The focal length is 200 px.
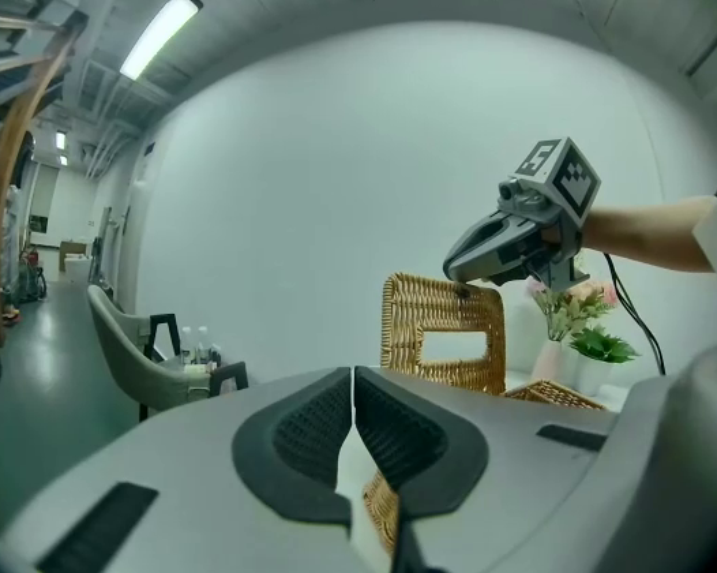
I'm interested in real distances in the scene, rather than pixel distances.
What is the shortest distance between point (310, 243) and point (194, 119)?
164.6cm

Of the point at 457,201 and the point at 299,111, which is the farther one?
the point at 299,111

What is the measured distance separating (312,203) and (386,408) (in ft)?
2.450

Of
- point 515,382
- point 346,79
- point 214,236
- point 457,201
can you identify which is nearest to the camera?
point 515,382

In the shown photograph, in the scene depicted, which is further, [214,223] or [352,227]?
[214,223]

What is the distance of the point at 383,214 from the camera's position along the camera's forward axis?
63.3 cm

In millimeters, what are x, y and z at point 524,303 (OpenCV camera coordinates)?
(471, 56, 504)

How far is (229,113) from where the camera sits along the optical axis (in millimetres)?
900

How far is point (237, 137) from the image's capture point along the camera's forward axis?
0.862m

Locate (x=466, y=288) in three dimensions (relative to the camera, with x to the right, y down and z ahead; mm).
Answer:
(120, 4, 216)

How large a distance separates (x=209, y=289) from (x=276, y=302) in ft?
1.514

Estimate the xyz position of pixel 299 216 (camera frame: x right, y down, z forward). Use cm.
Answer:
(-22.4, -26.4, 73.2)

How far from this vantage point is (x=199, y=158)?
0.980 meters

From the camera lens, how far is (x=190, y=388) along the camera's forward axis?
0.401m

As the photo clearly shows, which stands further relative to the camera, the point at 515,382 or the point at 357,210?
the point at 357,210

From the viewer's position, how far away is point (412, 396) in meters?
0.078

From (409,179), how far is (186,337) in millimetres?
1004

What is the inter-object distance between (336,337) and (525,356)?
1.949ft

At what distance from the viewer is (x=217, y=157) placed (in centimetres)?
91.4

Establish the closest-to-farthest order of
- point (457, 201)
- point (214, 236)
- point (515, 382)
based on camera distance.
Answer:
point (515, 382) < point (457, 201) < point (214, 236)

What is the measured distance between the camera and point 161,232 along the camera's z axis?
3.694 feet

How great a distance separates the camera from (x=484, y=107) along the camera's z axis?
505 millimetres

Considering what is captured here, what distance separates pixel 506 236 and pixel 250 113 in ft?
4.410
